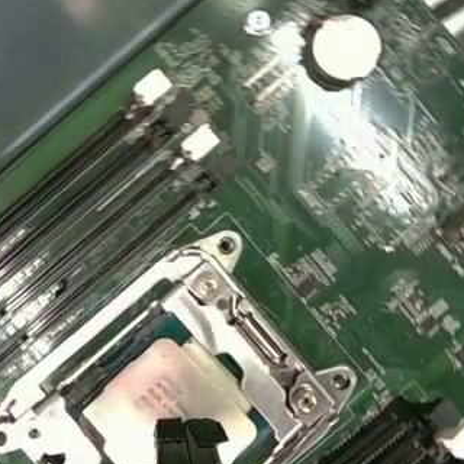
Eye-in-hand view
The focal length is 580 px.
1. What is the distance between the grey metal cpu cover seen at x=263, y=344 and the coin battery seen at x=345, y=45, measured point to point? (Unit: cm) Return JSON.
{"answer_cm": 9.3}
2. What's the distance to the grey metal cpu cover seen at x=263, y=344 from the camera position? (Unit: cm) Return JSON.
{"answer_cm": 17.5}
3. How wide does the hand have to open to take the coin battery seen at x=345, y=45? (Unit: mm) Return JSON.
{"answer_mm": 23}
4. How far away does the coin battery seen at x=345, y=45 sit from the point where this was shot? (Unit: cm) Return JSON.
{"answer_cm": 17.2}
